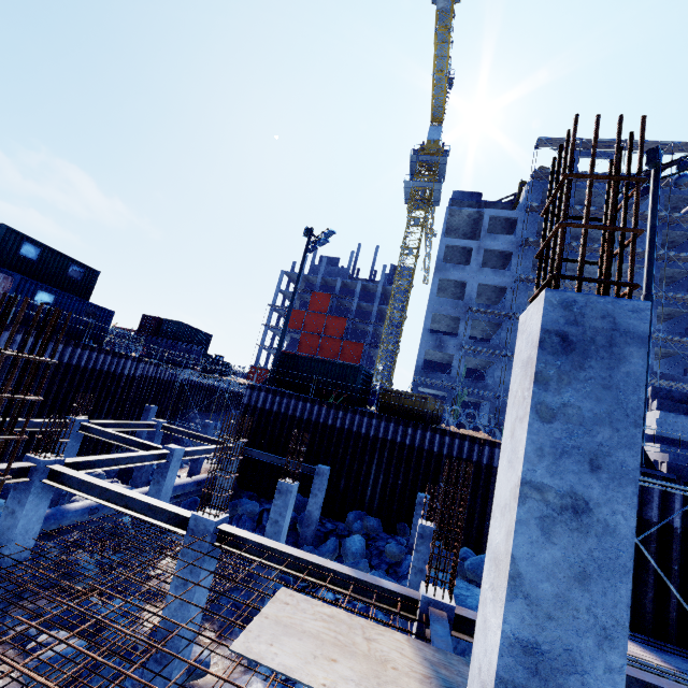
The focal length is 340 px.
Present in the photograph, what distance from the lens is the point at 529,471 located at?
208cm

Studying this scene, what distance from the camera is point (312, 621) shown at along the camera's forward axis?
16.3 feet

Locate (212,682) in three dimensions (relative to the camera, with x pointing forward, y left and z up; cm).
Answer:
(905, 346, -889)

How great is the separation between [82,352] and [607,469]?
2363 cm

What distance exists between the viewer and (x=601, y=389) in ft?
6.91

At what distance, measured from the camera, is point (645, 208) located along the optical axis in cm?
3609

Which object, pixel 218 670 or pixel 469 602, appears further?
pixel 469 602

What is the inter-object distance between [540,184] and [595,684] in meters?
44.9

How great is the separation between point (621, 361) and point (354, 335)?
6484 centimetres

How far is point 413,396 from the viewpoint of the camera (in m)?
20.7

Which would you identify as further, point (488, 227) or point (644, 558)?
point (488, 227)

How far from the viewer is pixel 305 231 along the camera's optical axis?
77.7ft

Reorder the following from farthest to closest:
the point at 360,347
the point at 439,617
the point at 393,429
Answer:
the point at 360,347 → the point at 393,429 → the point at 439,617

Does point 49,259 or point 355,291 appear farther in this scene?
point 355,291

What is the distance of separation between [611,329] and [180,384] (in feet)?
118

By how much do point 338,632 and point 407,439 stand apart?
14.5 m

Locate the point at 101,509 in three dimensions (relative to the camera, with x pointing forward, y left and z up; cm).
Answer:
(1298, 915, -623)

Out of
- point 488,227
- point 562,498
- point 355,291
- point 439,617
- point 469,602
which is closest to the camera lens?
point 562,498

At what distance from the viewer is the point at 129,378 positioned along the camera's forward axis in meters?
22.5

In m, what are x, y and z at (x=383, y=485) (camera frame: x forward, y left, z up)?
(18.62, -2.12, -7.65)

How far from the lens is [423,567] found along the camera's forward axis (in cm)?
1078

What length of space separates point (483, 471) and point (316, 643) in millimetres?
15407

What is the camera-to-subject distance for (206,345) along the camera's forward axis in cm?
4422
